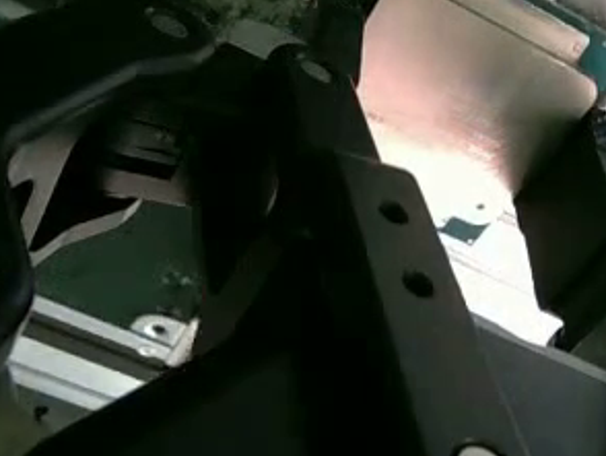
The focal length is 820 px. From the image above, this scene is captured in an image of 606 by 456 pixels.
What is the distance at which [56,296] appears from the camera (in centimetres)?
26.9

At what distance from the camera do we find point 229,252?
10.5 cm

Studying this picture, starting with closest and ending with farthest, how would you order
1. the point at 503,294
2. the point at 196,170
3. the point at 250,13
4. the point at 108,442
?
the point at 108,442, the point at 196,170, the point at 250,13, the point at 503,294

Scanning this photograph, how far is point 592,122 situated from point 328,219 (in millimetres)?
73

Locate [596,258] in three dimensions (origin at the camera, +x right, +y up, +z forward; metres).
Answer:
(0.046, -0.005, 0.126)

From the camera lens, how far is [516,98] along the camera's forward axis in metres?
0.137

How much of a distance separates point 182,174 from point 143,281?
0.608ft

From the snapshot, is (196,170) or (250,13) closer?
(196,170)

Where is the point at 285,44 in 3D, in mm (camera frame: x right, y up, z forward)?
(-2, 25, 111)

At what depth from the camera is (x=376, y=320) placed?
0.240 ft

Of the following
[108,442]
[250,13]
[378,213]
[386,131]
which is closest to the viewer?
[108,442]

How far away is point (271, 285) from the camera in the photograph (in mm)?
88

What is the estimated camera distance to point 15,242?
7.2 centimetres

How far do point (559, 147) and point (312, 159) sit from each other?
69mm

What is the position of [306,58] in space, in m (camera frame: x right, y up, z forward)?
(0.000, 0.023, 0.109)

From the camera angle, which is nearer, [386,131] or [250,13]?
[386,131]

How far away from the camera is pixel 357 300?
7.7cm

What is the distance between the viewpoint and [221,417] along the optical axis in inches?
2.72

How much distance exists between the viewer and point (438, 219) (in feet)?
0.516

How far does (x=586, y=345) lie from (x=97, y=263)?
0.670 ft

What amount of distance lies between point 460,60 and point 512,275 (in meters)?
0.356

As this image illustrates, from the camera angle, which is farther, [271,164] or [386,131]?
[386,131]
